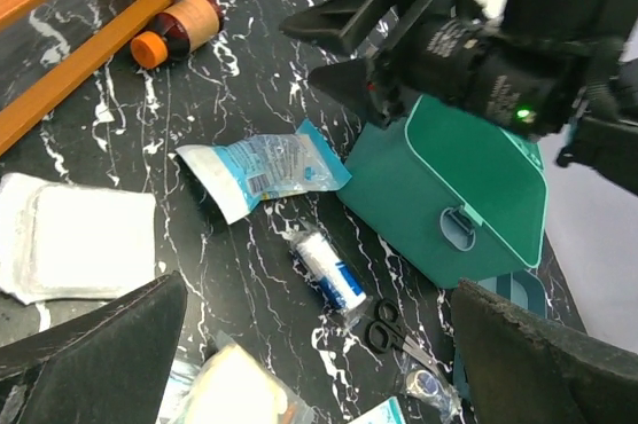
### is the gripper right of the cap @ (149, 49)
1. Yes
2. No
1. Yes

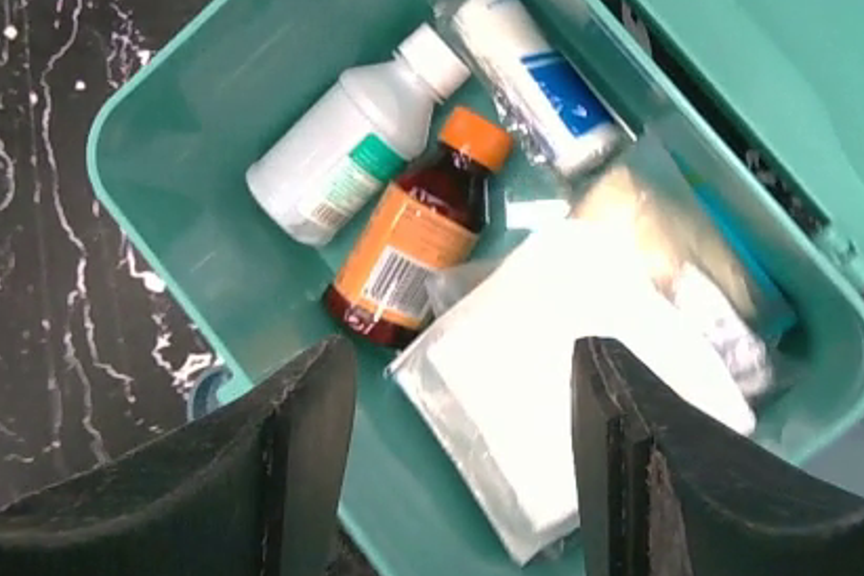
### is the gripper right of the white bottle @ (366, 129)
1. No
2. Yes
2. Yes

